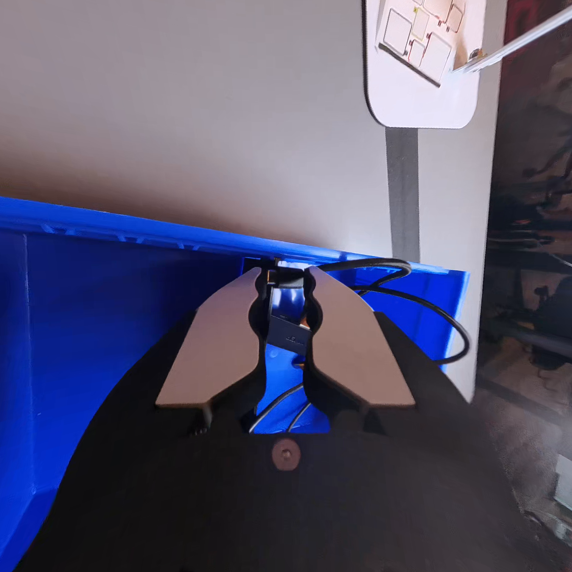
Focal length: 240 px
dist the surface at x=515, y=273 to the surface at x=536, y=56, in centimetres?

Close to 133.8 centimetres.

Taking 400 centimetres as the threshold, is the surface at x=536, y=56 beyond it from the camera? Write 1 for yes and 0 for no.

0

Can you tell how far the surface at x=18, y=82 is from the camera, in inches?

About 5.1 inches.

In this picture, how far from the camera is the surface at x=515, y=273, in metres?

It's 1.648 metres away.

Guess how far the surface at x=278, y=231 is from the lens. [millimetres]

That's 214 millimetres.

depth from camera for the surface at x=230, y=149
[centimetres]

18.3 centimetres, roughly.

